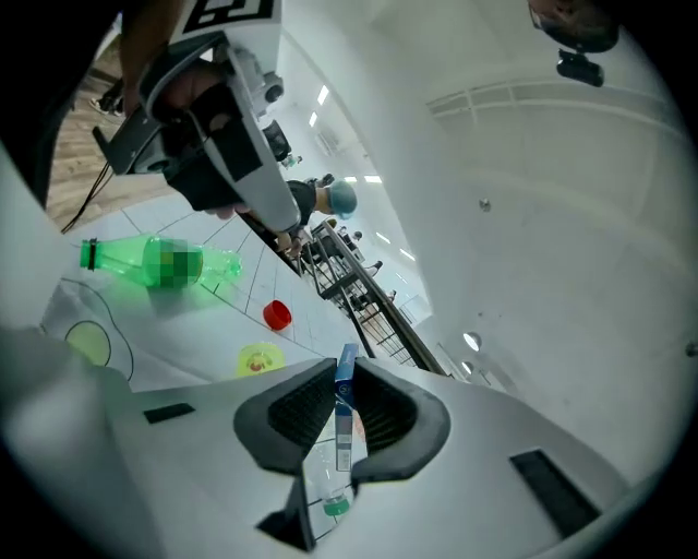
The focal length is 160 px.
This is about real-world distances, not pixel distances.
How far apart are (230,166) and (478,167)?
3.355 metres

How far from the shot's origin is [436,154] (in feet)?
6.915

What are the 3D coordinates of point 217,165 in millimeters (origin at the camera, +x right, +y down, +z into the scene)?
(-77, -67, 73)

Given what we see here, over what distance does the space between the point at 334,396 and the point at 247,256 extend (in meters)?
0.423

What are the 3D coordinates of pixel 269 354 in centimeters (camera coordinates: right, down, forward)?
(-10.0, 10.3, 19.6)

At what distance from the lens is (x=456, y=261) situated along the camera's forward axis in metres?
3.420

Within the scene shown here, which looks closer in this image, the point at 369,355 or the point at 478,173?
the point at 369,355

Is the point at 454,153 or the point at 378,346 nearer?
the point at 454,153

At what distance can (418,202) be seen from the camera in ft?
8.594

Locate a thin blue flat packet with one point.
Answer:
(345, 371)

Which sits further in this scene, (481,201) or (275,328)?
(481,201)

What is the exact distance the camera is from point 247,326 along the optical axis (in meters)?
0.265

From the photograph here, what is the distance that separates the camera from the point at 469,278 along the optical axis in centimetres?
359.9

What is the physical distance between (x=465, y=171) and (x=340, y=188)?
279.2 cm

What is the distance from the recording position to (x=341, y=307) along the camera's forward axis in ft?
13.179

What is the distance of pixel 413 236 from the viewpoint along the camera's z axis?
3.049 m

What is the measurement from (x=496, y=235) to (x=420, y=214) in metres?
1.553

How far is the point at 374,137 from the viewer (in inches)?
75.05
